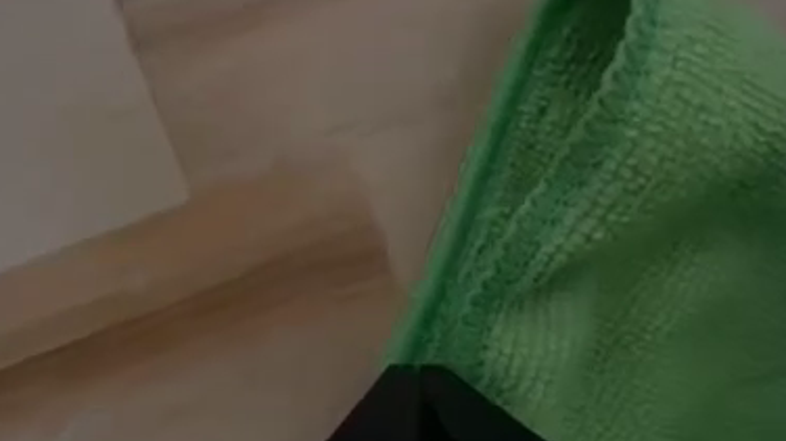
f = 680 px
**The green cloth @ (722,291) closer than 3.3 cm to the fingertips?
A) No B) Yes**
A

